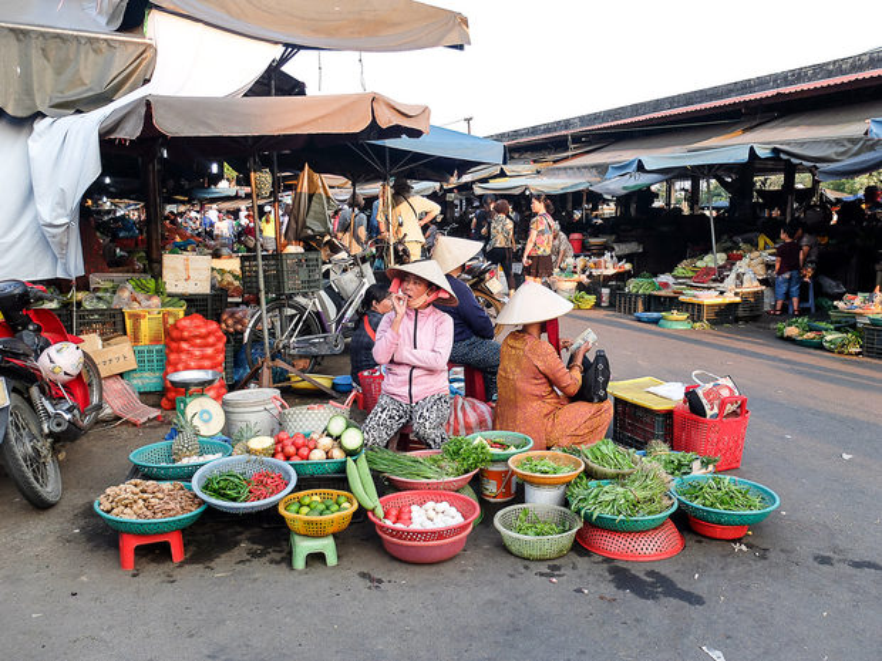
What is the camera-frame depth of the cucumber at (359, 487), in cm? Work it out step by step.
Opposite edges: (345, 459), (374, 509)
Physical size parallel to the image plane ~ 31.8 cm
Apparent size = sqrt((374 - 345)**2 + (509 - 459)**2) = 58 px
Focal length ~ 660 px
Depth = focal length * physical size / apparent size = 660 * 31.8 / 58 = 361.9 cm
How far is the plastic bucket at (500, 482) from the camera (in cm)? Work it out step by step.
Opposite edges: (498, 461), (498, 503)
Physical size parallel to the image plane ~ 27.2 cm
Apparent size = 503 - 461 = 42 px
Depth = focal length * physical size / apparent size = 660 * 27.2 / 42 = 427.4 cm
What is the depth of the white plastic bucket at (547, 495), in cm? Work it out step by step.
Opposite edges: (523, 493), (565, 495)
Physical size parallel to the image plane ~ 24.5 cm
Apparent size = sqrt((565 - 523)**2 + (495 - 493)**2) = 42 px
Depth = focal length * physical size / apparent size = 660 * 24.5 / 42 = 385.0 cm
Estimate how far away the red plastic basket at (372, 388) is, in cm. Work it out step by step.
Opposite edges: (367, 369), (370, 413)
Physical size parallel to the image plane ~ 36.6 cm
Apparent size = sqrt((370 - 367)**2 + (413 - 369)**2) = 44 px
Depth = focal length * physical size / apparent size = 660 * 36.6 / 44 = 549.0 cm
